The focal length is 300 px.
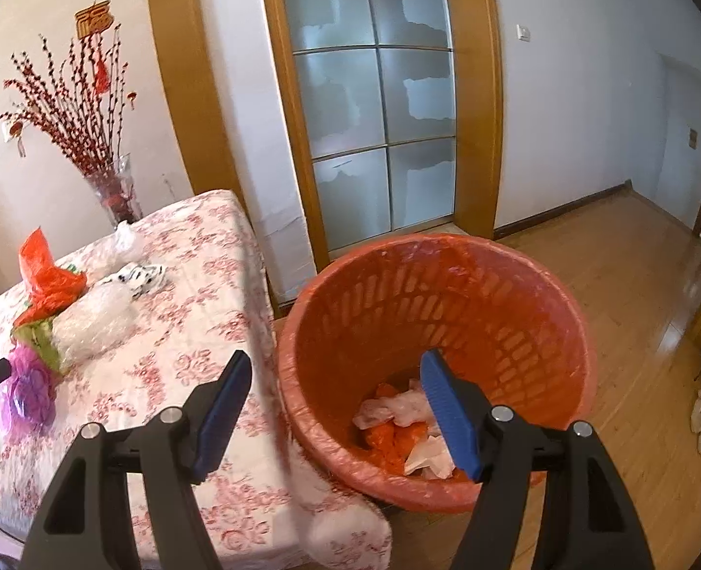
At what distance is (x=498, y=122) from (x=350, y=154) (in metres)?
0.76

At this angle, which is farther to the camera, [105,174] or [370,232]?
[370,232]

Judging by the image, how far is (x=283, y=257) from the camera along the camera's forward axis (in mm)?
1183

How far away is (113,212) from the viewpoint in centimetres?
54.6

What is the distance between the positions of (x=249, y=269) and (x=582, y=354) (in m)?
0.37

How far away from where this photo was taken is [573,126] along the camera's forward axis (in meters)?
1.40

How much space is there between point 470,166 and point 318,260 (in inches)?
39.09

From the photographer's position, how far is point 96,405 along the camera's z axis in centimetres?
17.8

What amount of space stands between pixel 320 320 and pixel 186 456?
0.24 meters

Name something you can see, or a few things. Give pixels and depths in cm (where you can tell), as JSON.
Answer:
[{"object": "orange basket", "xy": [525, 304], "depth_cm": 29.6}, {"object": "frosted glass door", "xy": [373, 123]}, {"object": "wooden floor", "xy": [633, 279]}]

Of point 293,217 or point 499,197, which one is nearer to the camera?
point 293,217

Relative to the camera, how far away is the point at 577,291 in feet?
4.09

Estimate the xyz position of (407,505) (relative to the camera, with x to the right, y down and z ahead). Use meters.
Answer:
(0.035, 0.131, 0.142)

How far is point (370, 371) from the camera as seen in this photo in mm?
416

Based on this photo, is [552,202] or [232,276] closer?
[232,276]

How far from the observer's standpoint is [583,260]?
142.9 centimetres

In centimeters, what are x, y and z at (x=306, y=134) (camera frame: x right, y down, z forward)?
(-14.6, -51.0, 92.5)

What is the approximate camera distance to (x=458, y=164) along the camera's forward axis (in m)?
1.55
